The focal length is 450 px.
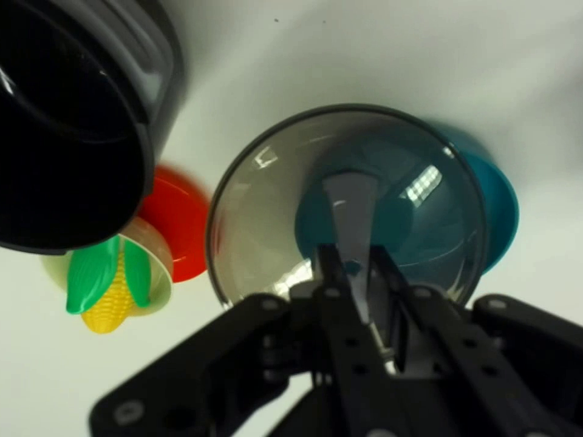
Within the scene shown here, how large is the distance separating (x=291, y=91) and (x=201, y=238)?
10.8cm

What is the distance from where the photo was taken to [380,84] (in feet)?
0.727

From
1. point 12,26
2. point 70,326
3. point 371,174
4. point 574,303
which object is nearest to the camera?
point 371,174

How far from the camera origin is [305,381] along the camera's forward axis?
15.43 inches

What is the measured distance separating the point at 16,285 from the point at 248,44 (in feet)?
0.890

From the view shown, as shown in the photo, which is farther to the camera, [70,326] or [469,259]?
[70,326]

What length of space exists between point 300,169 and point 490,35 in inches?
4.24

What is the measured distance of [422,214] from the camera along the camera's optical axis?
0.184 metres

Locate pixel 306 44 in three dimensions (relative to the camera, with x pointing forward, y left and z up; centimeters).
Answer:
(21.1, -0.7, 8.2)

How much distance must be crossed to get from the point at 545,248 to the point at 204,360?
0.831ft

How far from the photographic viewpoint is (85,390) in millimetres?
434

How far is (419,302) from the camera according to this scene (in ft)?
0.409

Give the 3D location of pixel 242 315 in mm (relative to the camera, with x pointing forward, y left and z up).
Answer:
(115, 13, -25)

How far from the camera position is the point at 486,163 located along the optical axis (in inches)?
8.62

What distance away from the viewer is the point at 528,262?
11.39 inches

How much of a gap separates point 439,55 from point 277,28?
0.250 feet

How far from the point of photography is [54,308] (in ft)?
1.163

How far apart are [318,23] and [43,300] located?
0.983 feet

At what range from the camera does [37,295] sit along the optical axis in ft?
1.135

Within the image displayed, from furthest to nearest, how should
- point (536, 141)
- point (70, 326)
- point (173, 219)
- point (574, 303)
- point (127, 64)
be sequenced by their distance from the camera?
1. point (70, 326)
2. point (574, 303)
3. point (173, 219)
4. point (536, 141)
5. point (127, 64)

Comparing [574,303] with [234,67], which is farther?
[574,303]

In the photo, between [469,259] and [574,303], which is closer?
[469,259]

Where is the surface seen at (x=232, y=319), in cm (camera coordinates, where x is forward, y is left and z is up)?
(11.4, 1.5, -2.6)
